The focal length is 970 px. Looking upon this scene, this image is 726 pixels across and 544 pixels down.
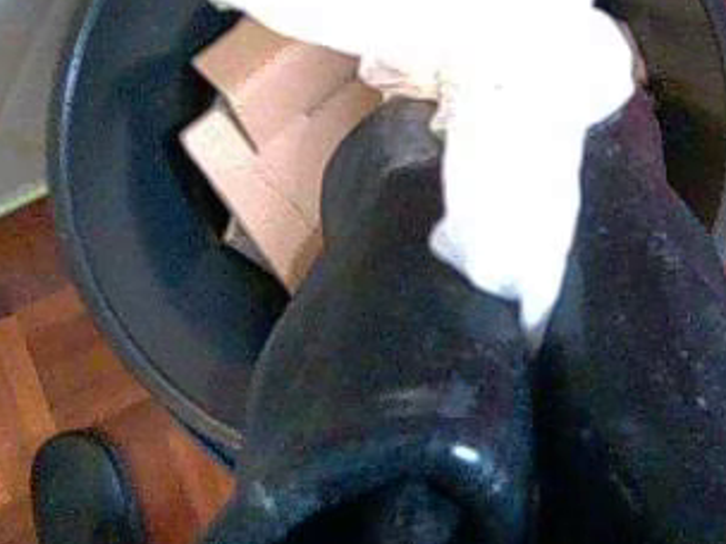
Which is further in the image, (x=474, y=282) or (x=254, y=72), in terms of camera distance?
(x=254, y=72)

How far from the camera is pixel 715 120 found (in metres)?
0.36

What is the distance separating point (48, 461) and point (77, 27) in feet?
1.25

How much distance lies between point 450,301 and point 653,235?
0.050 feet

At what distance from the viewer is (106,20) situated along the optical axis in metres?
0.42

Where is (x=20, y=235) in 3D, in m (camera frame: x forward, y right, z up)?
(0.725, -0.246, 0.028)

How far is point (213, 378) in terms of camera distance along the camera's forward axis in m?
0.43

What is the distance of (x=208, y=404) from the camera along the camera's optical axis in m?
0.41

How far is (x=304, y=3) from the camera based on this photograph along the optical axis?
0.08 m

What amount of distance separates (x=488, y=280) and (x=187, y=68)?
439mm

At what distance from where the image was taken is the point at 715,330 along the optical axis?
0.194ft

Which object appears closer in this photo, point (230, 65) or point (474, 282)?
point (474, 282)

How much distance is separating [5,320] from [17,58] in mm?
264

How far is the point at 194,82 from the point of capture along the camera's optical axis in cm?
48.3

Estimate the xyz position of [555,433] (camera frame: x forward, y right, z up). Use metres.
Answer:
(0.060, 0.012, -0.010)

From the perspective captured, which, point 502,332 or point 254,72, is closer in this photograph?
point 502,332

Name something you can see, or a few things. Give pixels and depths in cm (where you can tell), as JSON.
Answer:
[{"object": "crumpled white tissue", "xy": [419, 8]}, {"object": "black bin", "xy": [132, 223], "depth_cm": 45.0}]

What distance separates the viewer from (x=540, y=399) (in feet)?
0.20
